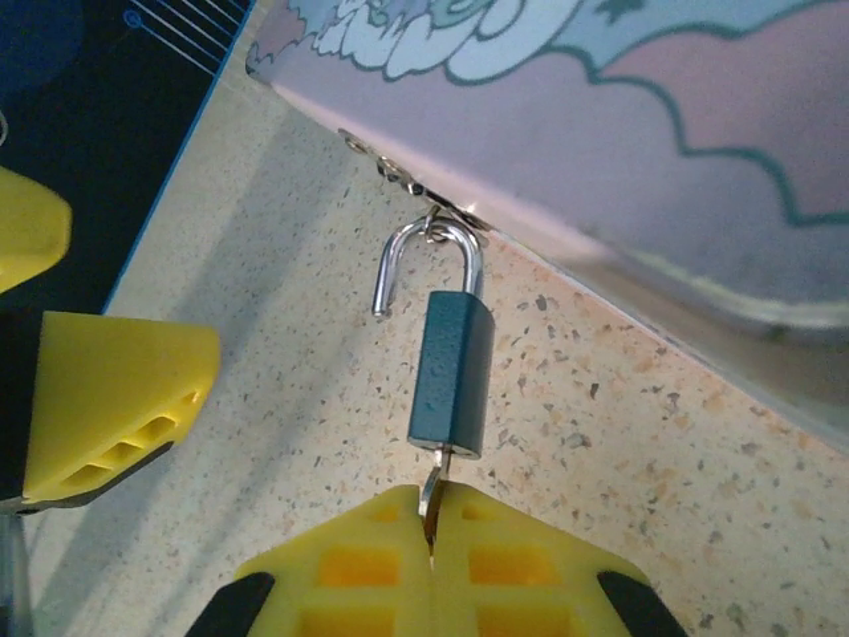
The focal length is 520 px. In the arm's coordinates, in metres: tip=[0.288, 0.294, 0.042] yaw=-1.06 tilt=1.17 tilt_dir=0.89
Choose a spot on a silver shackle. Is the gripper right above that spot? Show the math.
Silver shackle: pixel (472, 263)
Going straight down, the gripper lands at: (537, 541)
Error right in the picture ≈ 0.019 m (as if seen from straight overhead; perspective puts the point's pixel left of the landing spot)
Error up in the picture ≈ 0.042 m
Picture right, in the arm's axes = (cos(yaw), sin(yaw)) = (cos(-1.06), sin(-1.06)) = (0.489, -0.872)
Picture up, in the arm's axes = (-sin(yaw), cos(yaw)) = (0.872, 0.489)
Move = error right × picture right + error up × picture up = 0.019 × (0.489, -0.872) + 0.042 × (0.872, 0.489) = (0.046, 0.004) m
New position = tip + move = (0.288, 0.294) + (0.046, 0.004) = (0.334, 0.298) m
Distance to move = √(0.046² + 0.004²) = 0.046 m
Lined up (within 0.02 m)? 0.046 ≥ 0.02, so no
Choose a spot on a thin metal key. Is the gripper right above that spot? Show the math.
Thin metal key: pixel (437, 485)
Going straight down, the gripper lands at: (537, 541)
Error right in the picture ≈ 0.007 m (as if seen from straight overhead; perspective puts the point's pixel left of the landing spot)
Error up in the picture ≈ 0.003 m
Picture right, in the arm's axes = (cos(yaw), sin(yaw)) = (cos(-1.06), sin(-1.06)) = (0.489, -0.872)
Picture up, in the arm's axes = (-sin(yaw), cos(yaw)) = (0.872, 0.489)
Move = error right × picture right + error up × picture up = 0.007 × (0.489, -0.872) + 0.003 × (0.872, 0.489) = (0.006, -0.005) m
New position = tip + move = (0.288, 0.294) + (0.006, -0.005) = (0.294, 0.289) m
Distance to move = √(0.006² + (-0.005)²) = 0.008 m
Lined up (within 0.02 m)? 0.008 < 0.02, so yes
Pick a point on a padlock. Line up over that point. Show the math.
Padlock: pixel (451, 373)
Going straight down, the gripper lands at: (537, 541)
Error right in the picture ≈ 0.018 m (as if seen from straight overhead; perspective puts the point's pixel left of the landing spot)
Error up in the picture ≈ 0.018 m
Picture right, in the arm's axes = (cos(yaw), sin(yaw)) = (cos(-1.06), sin(-1.06)) = (0.489, -0.872)
Picture up, in the arm's axes = (-sin(yaw), cos(yaw)) = (0.872, 0.489)
Move = error right × picture right + error up × picture up = 0.018 × (0.489, -0.872) + 0.018 × (0.872, 0.489) = (0.024, -0.007) m
New position = tip + move = (0.288, 0.294) + (0.024, -0.007) = (0.312, 0.287) m
Distance to move = √(0.024² + (-0.007)²) = 0.025 m
Lined up to begin with (within 0.02 m)? 0.025 ≥ 0.02, so no
